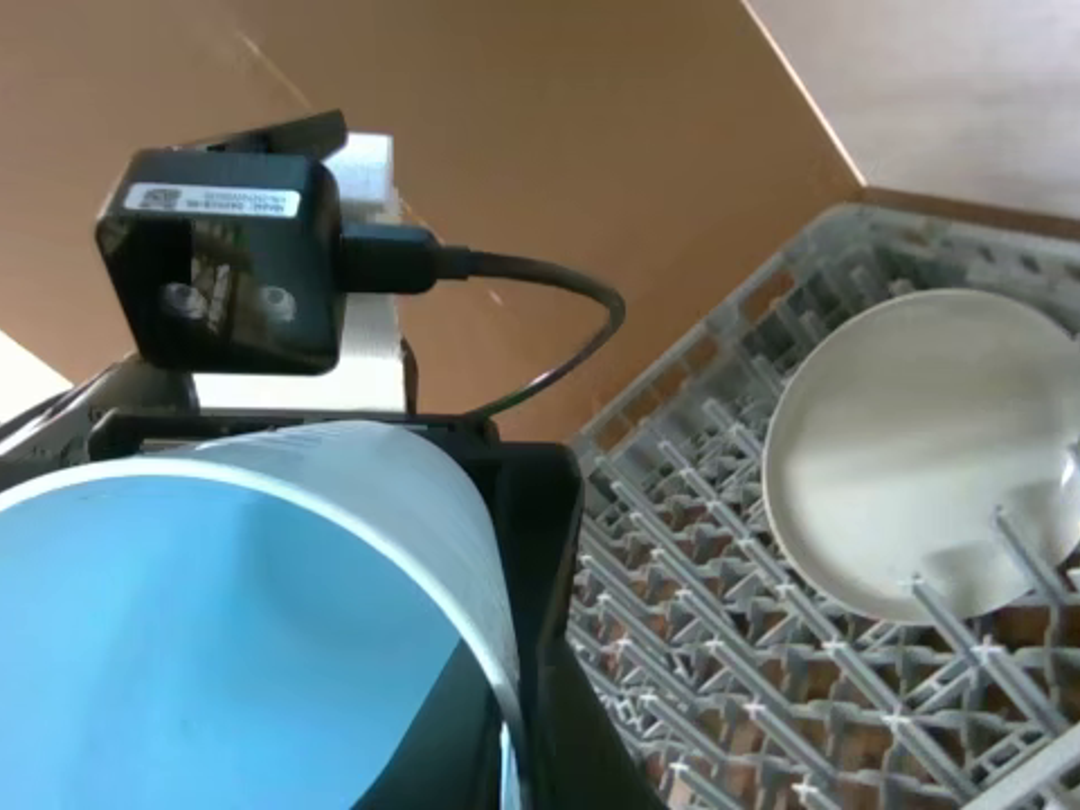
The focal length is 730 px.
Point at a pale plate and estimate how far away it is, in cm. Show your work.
Location: (941, 397)
Edge pixels: (879, 617), (987, 292)
Apparent span = √((987 - 879)² + (617 - 292)²) = 342 px
Physical span ≈ 18.7 cm
Depth = focal length × physical span / apparent span = 730 × 18.7 / 342 = 39.9 cm
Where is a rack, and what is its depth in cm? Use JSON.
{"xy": [786, 700], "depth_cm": 46.6}
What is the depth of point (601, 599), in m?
0.626
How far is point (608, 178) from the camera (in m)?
0.820
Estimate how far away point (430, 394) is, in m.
0.870
